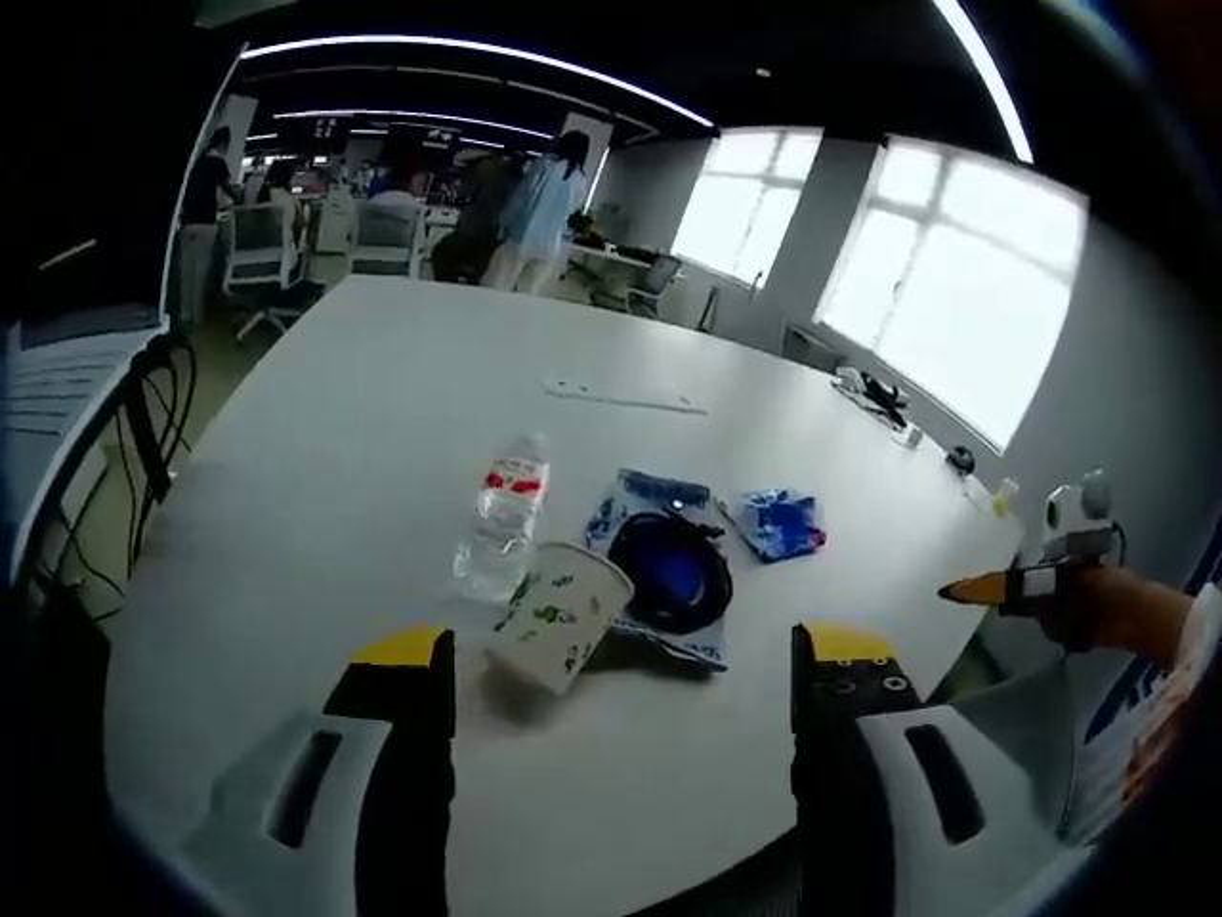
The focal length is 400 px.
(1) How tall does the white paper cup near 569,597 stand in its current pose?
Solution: It's 7.7 cm tall.
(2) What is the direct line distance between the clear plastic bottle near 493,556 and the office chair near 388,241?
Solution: Around 256.0 cm.
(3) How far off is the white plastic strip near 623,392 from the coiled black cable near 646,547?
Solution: I get 36.8 cm.
